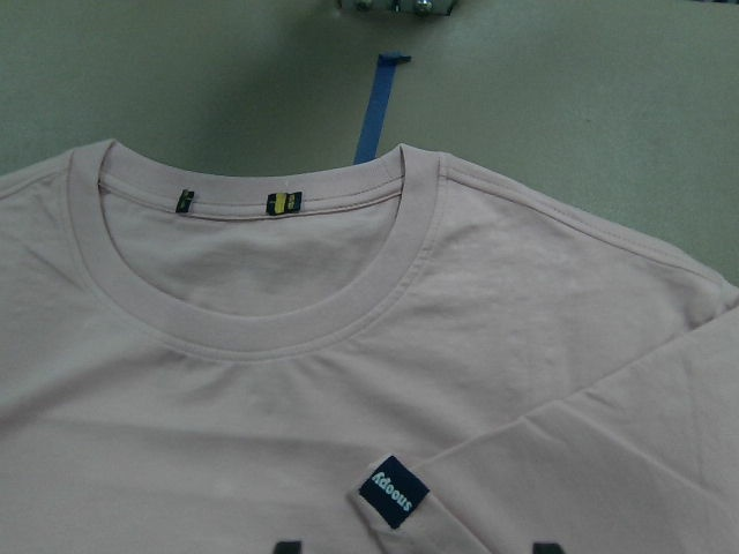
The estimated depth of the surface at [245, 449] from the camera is 221 mm.
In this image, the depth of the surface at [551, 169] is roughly 256 mm.
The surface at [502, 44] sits 286 mm from the camera.
